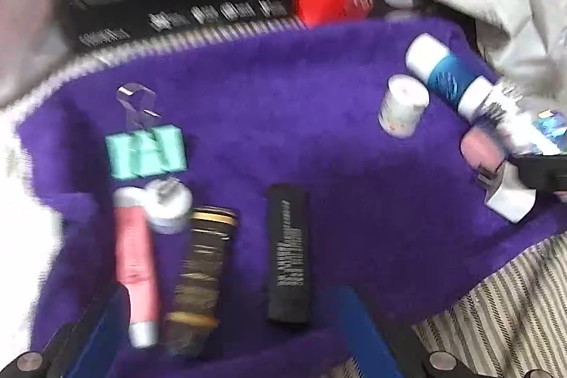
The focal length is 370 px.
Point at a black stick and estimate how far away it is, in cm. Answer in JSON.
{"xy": [289, 255], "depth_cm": 18.0}
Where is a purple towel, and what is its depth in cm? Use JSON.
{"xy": [303, 111], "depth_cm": 25.2}
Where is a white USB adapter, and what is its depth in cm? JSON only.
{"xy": [170, 204], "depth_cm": 18.3}
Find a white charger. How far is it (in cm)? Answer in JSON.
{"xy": [510, 198], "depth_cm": 18.7}
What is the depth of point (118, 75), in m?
0.235
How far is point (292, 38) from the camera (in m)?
0.258
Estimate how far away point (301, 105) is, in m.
0.255
